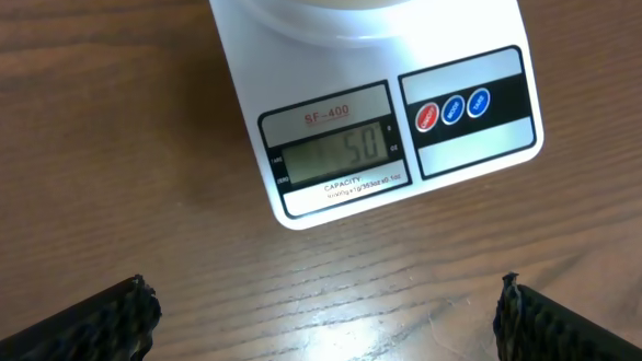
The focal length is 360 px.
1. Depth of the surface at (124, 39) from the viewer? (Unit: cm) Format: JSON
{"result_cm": 18.8}
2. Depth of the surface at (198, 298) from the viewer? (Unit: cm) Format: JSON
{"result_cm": 19.2}
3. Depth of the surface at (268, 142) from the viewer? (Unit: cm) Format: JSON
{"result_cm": 17.3}
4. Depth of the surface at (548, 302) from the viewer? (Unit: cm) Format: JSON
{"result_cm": 7.6}
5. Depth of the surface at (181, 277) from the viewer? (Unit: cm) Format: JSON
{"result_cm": 19.1}
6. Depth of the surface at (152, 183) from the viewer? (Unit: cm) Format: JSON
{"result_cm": 18.9}
